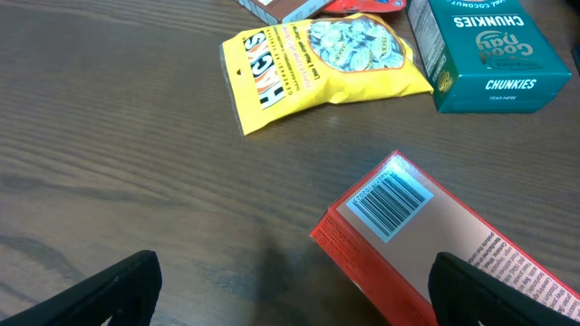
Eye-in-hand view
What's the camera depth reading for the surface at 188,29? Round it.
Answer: 31 cm
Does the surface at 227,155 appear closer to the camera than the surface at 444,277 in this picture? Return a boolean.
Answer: false
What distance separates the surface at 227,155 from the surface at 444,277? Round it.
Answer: 17 cm
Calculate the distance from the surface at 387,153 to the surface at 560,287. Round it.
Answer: 12 cm
